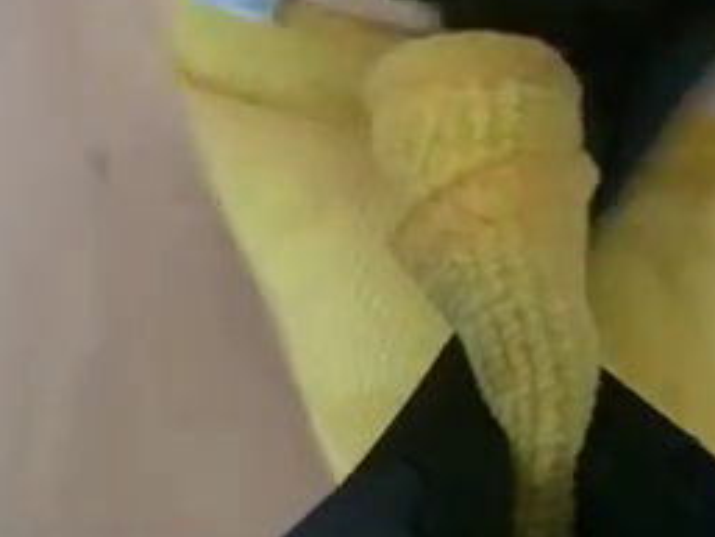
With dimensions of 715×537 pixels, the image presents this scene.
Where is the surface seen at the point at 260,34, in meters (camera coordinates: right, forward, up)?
(-0.021, 0.198, 0.052)

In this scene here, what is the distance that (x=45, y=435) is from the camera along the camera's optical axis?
0.642ft

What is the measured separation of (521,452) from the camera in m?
0.08

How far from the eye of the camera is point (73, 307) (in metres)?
0.20

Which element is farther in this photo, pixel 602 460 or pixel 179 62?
pixel 179 62

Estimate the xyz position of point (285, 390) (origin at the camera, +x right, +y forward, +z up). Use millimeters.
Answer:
(-14, 188, -25)

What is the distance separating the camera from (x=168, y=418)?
191 millimetres

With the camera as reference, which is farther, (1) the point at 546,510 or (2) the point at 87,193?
(2) the point at 87,193

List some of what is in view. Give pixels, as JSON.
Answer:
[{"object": "yellow towel", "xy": [493, 246]}]

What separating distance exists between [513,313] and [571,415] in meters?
0.02

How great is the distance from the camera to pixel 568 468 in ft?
0.25

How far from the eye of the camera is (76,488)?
19.0 centimetres

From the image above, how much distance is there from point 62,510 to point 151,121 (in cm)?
8.9

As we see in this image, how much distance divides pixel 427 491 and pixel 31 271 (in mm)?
164

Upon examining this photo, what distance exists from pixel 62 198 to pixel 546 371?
15.6 centimetres

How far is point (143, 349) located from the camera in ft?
0.65

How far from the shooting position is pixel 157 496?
0.19 m

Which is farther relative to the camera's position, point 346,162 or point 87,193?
point 87,193
